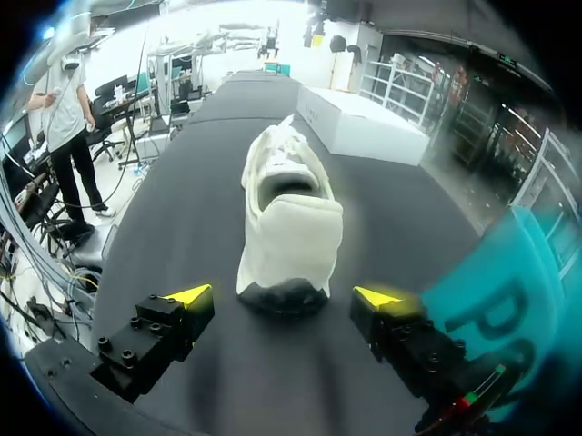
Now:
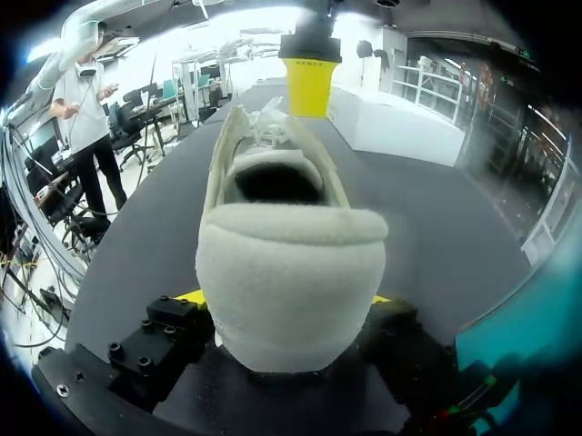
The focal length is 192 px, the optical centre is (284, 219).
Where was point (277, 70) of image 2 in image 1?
[249, 63]
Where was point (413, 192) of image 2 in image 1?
[382, 191]
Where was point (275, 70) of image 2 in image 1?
[246, 63]
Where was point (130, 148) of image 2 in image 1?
[100, 144]
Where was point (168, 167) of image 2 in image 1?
[165, 169]
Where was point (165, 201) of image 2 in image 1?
[173, 203]
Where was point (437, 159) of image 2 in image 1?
[404, 160]
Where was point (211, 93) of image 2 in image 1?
[181, 85]
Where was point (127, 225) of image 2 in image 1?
[138, 228]
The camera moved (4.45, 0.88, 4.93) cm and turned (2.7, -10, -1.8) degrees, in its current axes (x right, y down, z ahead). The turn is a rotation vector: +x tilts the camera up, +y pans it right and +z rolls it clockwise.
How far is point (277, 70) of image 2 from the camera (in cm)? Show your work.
Same point in image 1: (249, 63)
Lens distortion: too large to triangulate
Depth ≈ 313.0 cm
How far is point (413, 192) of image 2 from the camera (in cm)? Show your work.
Same point in image 1: (382, 191)
Lens distortion: too large to triangulate
Depth ≈ 23.6 cm
